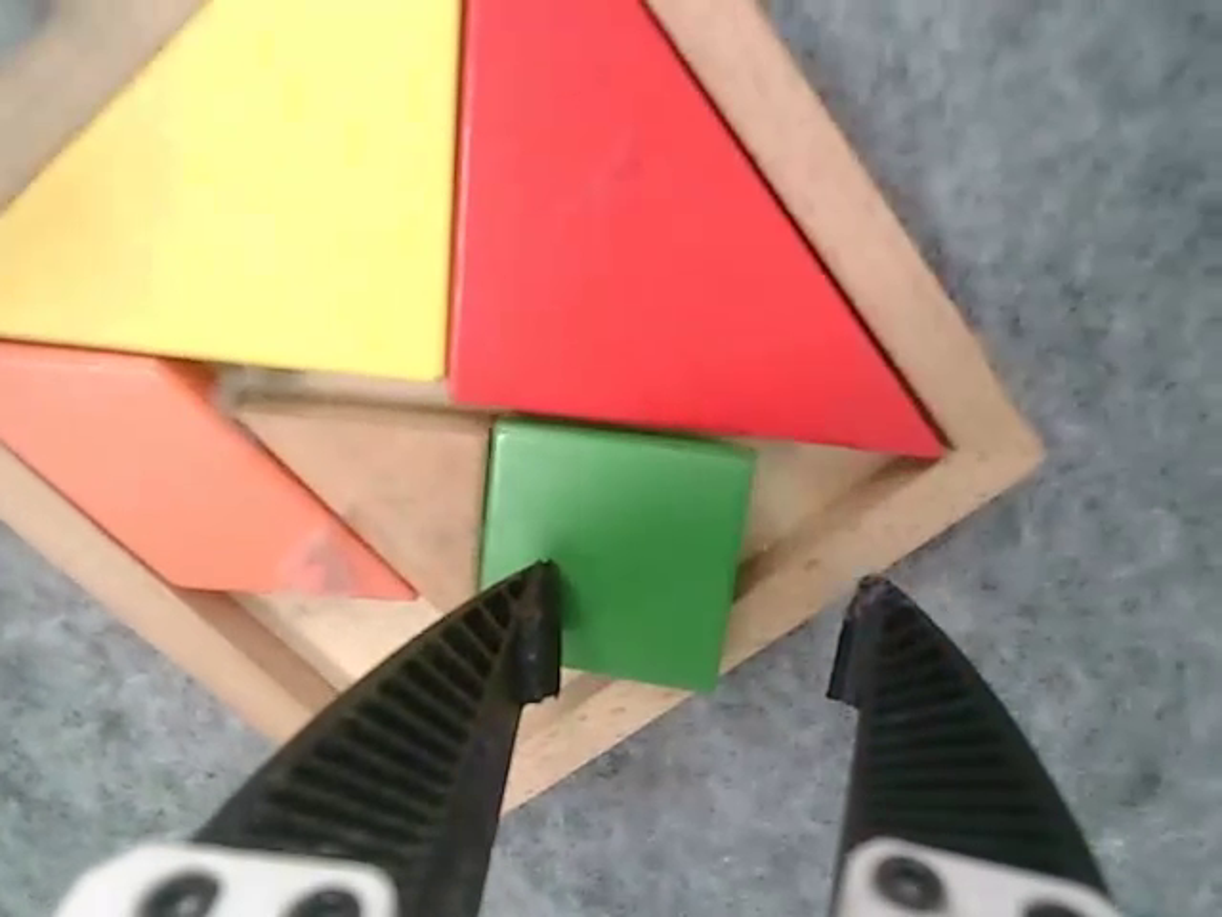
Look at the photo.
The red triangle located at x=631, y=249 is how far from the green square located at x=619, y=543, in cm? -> 4.2 cm
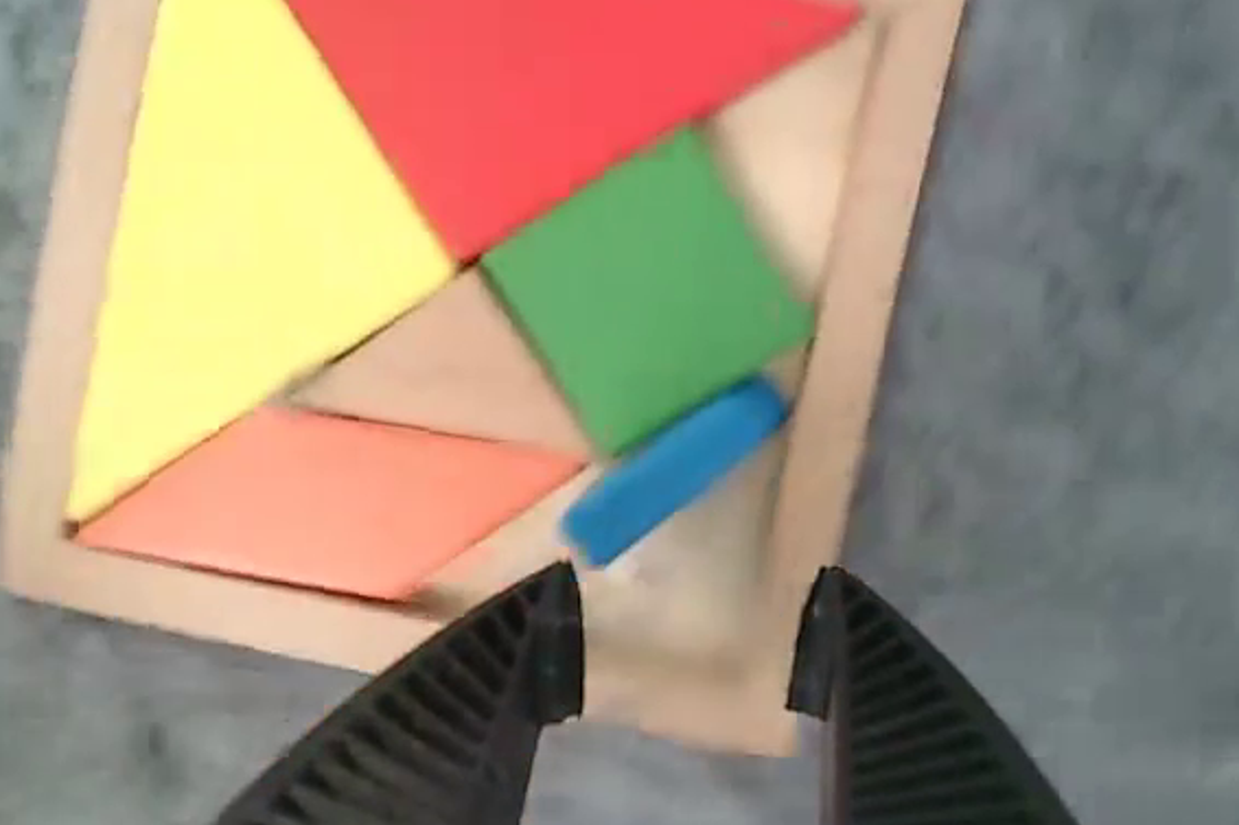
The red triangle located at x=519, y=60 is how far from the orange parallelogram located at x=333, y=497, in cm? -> 7.5 cm
